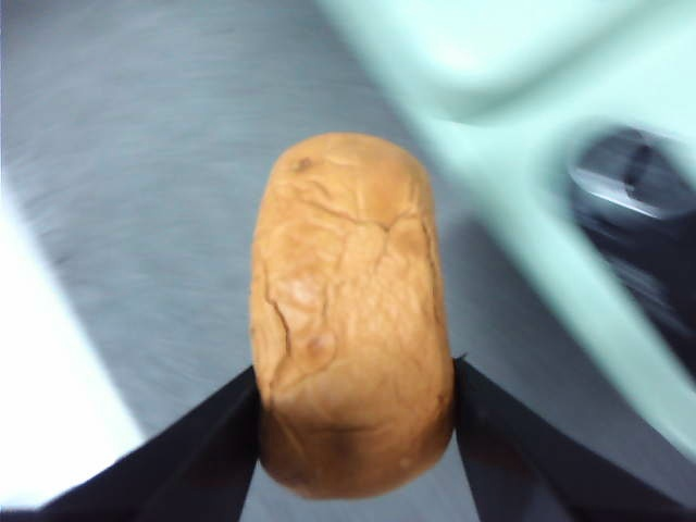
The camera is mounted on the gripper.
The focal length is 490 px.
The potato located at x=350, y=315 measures 4 centimeters across.
